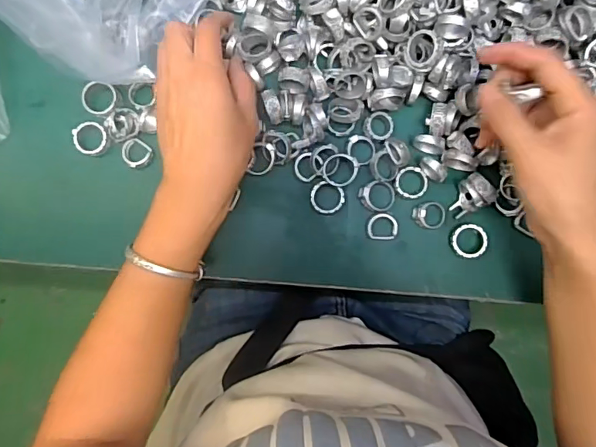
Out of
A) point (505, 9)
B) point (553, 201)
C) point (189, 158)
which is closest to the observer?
point (553, 201)

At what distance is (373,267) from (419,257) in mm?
38

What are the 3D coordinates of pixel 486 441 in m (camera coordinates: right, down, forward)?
(0.102, 0.118, 0.261)

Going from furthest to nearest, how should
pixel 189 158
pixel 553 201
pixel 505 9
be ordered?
pixel 505 9
pixel 189 158
pixel 553 201

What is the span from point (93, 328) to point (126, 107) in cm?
17.4

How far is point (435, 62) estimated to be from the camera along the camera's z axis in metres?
0.354

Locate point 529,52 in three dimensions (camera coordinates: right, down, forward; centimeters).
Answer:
(13.7, -10.2, 28.5)

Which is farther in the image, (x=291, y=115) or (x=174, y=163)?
(x=291, y=115)

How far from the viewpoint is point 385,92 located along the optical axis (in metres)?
0.373

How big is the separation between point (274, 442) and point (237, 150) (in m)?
0.177

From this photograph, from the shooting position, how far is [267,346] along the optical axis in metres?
0.456

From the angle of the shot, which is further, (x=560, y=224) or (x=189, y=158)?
(x=189, y=158)

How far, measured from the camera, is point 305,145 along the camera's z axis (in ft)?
1.249

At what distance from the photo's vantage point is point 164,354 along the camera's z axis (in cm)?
35.0

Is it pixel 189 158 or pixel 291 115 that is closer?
pixel 189 158

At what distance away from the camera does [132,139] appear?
1.289 feet

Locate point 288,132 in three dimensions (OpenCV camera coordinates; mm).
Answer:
(-8, -73, 390)

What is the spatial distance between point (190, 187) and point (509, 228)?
0.809 ft

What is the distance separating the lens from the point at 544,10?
35.0cm

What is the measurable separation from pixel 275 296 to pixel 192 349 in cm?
11.0

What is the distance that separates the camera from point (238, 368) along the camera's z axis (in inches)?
17.46

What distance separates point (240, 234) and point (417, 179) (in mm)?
150

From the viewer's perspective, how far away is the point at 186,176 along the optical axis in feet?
1.028
